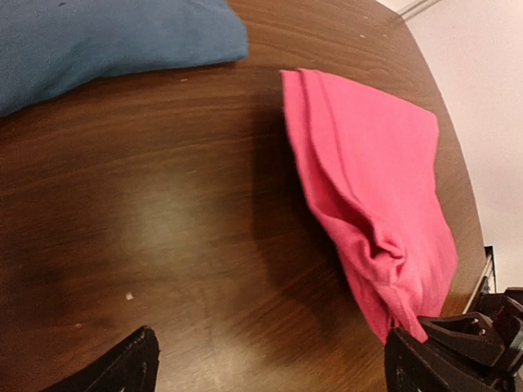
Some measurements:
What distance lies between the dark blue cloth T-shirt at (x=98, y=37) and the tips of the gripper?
199 mm
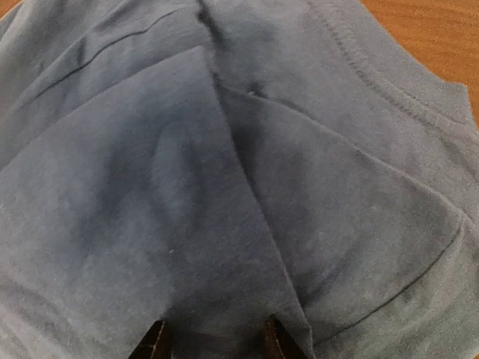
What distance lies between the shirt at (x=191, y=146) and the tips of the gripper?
69 mm
